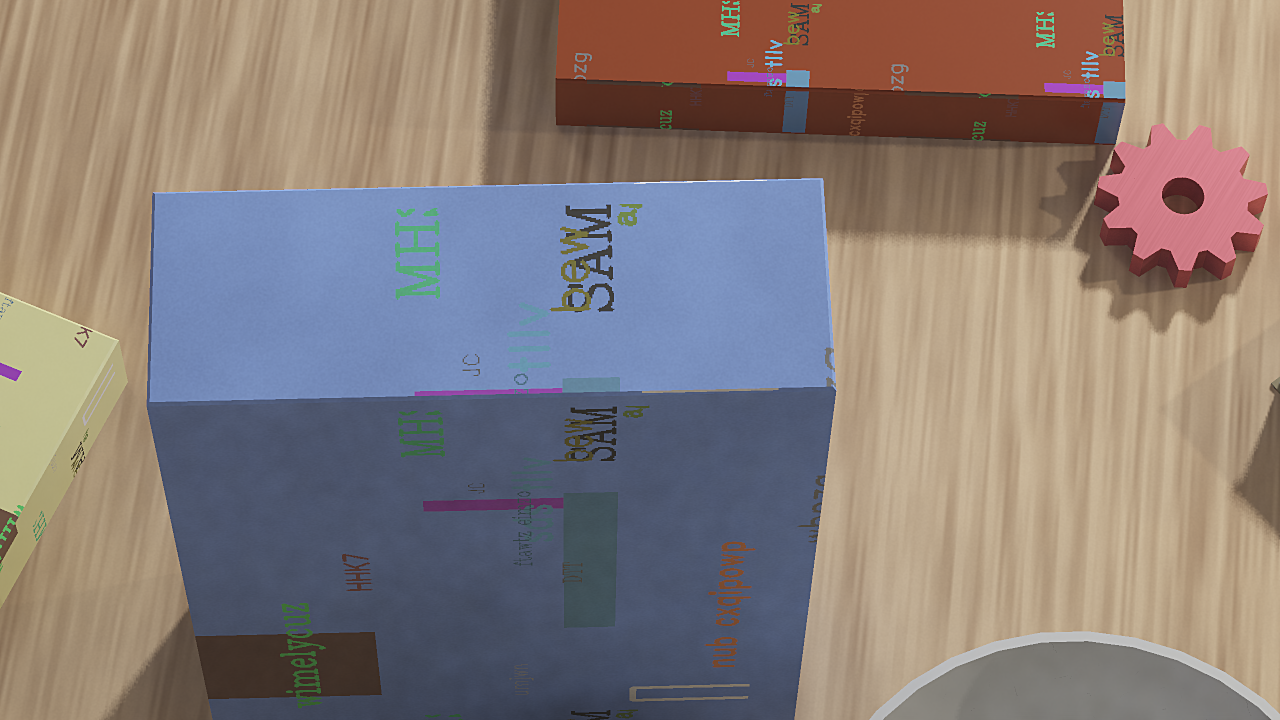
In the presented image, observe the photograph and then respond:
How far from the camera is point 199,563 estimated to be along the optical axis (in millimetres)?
1035

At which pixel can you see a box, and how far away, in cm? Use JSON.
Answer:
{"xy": [495, 445], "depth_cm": 98.0}

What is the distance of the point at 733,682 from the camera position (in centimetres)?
111.7

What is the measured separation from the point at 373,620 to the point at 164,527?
13.2cm

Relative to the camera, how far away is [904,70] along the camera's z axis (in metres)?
1.228

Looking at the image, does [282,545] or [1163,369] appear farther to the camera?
[1163,369]

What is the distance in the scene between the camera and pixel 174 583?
1.174m

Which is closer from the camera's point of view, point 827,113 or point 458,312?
point 458,312

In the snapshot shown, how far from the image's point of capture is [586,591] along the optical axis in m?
1.059

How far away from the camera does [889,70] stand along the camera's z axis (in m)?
1.228

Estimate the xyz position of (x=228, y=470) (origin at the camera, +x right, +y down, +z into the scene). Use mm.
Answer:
(-102, 27, 987)

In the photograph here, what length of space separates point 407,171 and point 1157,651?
286 mm

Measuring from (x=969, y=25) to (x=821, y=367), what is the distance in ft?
0.984

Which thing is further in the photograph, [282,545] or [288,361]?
[282,545]

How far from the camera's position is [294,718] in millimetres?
1130

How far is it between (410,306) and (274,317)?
33mm

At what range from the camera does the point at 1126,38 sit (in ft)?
4.153

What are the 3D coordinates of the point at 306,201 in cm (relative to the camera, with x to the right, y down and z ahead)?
(-8.2, -3.9, 98.1)
